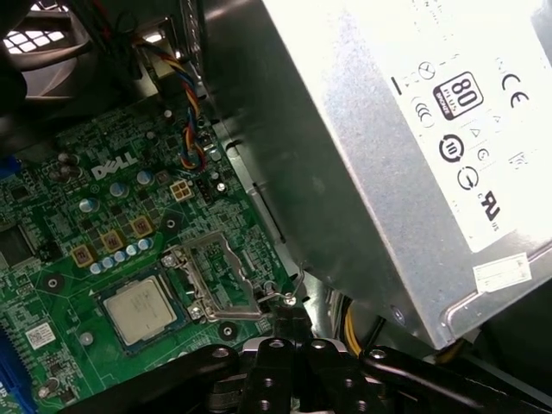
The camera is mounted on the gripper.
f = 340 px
Range to the point at (38, 267)?
Estimated at 19.7 centimeters.

Where along the depth axis is the point at (508, 49), counting from the camera?
Maybe 8.3 centimeters.

How far into the scene is the point at (45, 331), counting from the camera?
Depth: 19.7 centimeters.

Need depth of the point at (283, 31) from the camera.
About 7.6 centimeters from the camera.

distance the point at (45, 331) and the point at (54, 146)
Close to 10.8 centimeters.

I need to know which is nearer the camera, the point at (399, 222) or the point at (237, 358).
Going with the point at (399, 222).

